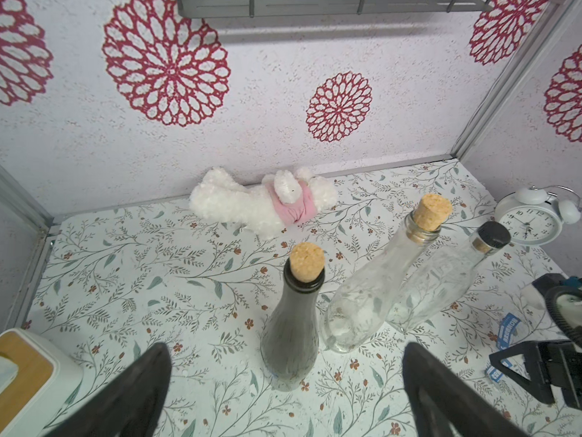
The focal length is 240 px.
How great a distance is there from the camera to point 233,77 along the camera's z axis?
0.476 m

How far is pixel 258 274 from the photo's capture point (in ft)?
1.660

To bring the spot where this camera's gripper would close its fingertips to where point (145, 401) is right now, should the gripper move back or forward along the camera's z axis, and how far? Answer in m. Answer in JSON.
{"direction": "back", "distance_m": 0.017}

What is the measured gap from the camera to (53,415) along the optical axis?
1.177 feet

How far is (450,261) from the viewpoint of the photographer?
1.067 feet

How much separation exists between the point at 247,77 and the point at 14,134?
0.440 meters

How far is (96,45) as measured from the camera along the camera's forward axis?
1.263 ft

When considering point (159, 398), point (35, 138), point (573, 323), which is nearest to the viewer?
point (159, 398)

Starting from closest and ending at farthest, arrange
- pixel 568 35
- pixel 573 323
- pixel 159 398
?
1. pixel 159 398
2. pixel 573 323
3. pixel 568 35

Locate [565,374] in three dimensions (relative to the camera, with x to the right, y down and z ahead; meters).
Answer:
(0.330, 0.176, 0.298)

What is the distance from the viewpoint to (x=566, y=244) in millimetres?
593

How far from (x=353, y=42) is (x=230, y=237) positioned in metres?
0.459

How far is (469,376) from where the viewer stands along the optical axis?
16.57 inches

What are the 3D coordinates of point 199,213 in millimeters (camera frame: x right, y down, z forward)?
(-177, -8, 469)

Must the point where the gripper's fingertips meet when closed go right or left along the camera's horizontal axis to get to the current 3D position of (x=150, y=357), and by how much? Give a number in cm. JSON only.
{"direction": "left", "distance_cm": 4.7}

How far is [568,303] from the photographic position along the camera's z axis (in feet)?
1.051

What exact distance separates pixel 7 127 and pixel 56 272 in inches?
10.41

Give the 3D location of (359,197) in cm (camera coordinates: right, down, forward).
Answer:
(18.0, -5.1, 64.5)

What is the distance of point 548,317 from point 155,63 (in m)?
0.869

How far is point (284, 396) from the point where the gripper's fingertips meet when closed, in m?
0.366

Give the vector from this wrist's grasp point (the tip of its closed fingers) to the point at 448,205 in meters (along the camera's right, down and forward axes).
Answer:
(0.121, -0.059, 0.092)

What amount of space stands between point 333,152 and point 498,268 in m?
0.466

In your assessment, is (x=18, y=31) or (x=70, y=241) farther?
(x=70, y=241)

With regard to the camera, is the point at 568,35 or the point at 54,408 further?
the point at 568,35

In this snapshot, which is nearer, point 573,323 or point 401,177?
point 573,323

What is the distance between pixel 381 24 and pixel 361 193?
34.3cm

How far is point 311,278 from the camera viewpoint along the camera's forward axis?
0.156 metres
